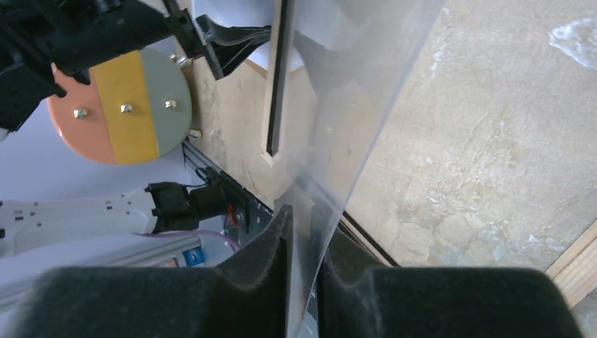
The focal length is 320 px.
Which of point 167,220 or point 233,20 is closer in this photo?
point 233,20

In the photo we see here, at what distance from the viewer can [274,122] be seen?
16.64 inches

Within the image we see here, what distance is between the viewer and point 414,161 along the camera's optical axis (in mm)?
254

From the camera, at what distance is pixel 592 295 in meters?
0.172

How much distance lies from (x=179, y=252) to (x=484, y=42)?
0.851 metres

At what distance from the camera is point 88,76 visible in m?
0.328

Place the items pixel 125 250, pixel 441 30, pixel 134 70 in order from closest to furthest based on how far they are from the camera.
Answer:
pixel 441 30 < pixel 134 70 < pixel 125 250

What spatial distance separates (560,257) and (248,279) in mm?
201

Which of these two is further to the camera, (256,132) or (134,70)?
(134,70)

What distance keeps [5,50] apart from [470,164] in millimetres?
370

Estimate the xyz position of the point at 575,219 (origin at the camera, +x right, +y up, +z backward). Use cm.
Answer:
(15.2, -2.8, -17.2)

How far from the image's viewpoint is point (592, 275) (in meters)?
0.170

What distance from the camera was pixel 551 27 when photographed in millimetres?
163

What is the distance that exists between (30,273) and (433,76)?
88.8cm

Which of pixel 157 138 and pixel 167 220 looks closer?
pixel 167 220

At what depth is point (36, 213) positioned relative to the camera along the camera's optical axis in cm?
44.4

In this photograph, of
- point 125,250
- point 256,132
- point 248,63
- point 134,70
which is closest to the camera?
point 248,63

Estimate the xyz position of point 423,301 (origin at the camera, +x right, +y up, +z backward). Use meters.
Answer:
(0.012, -0.013, -0.031)

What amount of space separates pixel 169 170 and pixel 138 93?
302 mm

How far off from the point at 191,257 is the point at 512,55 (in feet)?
2.812

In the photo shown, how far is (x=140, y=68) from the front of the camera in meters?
0.599

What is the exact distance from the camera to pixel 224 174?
639 millimetres

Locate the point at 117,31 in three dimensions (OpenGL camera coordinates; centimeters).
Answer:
(-16.3, 12.3, -29.4)
